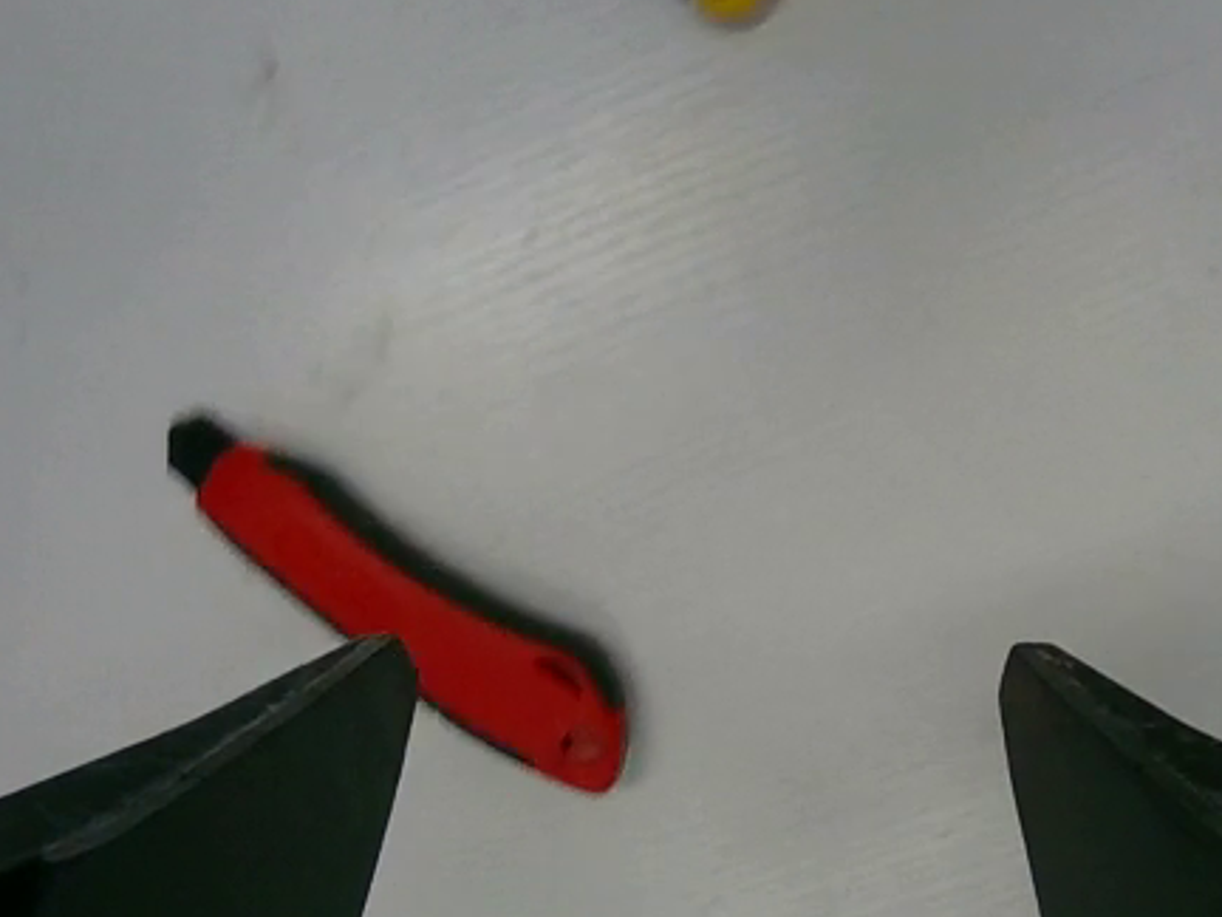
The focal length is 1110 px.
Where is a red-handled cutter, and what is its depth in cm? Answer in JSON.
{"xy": [524, 683], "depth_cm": 29.7}
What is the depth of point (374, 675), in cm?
13.8
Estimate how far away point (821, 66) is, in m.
0.293
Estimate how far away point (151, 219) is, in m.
0.310
